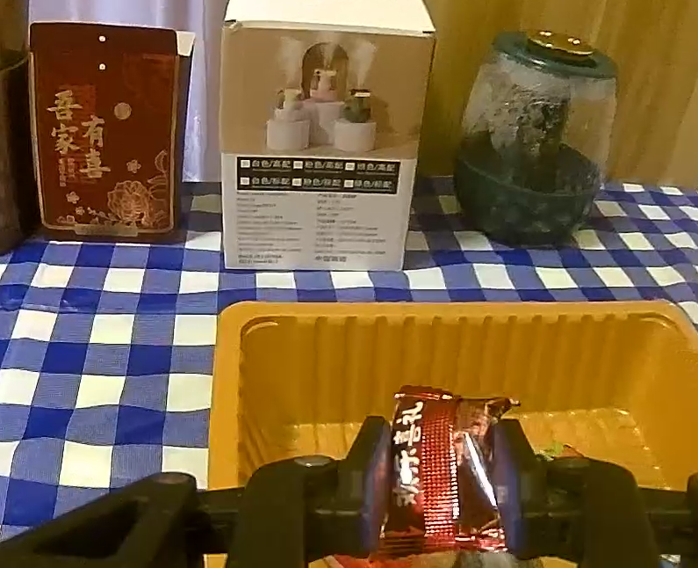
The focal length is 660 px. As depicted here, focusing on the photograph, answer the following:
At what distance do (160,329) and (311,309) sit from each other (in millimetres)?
126

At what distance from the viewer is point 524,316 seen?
35.8 cm

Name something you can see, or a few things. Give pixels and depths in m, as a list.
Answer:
- white product carton (327, 131): 0.426 m
- orange tray (464, 332): 0.356 m
- red foil snack packet (441, 474): 0.145 m

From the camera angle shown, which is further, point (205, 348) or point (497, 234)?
point (497, 234)

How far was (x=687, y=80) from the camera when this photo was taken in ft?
1.995

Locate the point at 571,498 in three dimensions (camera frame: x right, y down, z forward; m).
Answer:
(0.034, 0.034, 0.095)

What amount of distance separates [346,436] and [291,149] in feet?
0.628

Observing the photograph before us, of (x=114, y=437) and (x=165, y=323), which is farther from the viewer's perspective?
(x=165, y=323)

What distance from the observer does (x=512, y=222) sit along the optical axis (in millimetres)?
527

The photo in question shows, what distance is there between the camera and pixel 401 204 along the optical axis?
18.22 inches

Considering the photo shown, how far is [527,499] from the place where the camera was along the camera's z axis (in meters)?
0.097

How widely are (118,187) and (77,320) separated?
0.107 m

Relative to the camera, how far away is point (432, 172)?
60.0 cm

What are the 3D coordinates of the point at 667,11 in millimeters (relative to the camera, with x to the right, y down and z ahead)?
(310, -274, 557)

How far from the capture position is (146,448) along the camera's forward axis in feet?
1.103

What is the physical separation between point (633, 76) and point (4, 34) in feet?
1.876

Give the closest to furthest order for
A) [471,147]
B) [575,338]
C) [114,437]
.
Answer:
[114,437] < [575,338] < [471,147]

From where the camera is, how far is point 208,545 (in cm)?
9.5
